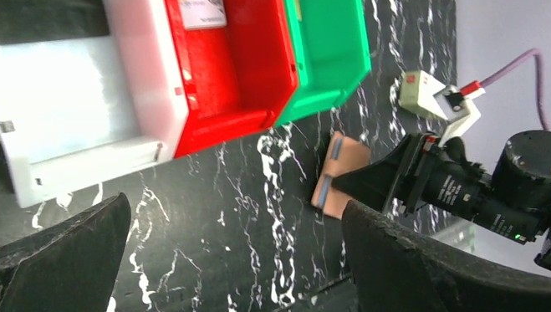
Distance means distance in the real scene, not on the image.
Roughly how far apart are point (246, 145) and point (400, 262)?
1.034 ft

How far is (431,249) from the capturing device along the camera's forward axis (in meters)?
0.09

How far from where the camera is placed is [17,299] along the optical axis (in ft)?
0.22

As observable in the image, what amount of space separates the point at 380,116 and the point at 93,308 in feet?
1.76

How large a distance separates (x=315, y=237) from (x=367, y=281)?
14.85 inches

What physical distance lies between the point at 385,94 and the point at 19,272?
58.3 cm

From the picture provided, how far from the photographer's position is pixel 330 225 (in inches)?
20.07

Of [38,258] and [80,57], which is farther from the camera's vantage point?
[80,57]

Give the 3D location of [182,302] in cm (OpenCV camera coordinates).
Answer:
(-9.4, 14.8, 35.6)

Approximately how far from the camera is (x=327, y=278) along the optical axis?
511 millimetres

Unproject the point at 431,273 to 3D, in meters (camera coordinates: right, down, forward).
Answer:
(0.034, 0.026, 0.082)

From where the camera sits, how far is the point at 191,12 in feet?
1.12

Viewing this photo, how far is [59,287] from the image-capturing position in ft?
0.28

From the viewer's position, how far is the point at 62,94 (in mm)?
271

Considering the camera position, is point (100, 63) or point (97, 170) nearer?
point (97, 170)

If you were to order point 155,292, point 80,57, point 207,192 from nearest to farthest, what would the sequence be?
point 80,57 < point 155,292 < point 207,192

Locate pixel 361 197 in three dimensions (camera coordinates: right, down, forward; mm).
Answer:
(103, 51, 452)

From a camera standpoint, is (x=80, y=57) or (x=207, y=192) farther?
(x=207, y=192)

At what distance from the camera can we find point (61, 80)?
0.27m

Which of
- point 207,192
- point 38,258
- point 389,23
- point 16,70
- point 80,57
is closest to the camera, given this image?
point 38,258

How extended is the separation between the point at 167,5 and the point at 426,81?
482 millimetres

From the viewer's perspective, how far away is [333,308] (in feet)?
1.72

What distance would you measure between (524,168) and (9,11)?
438 mm
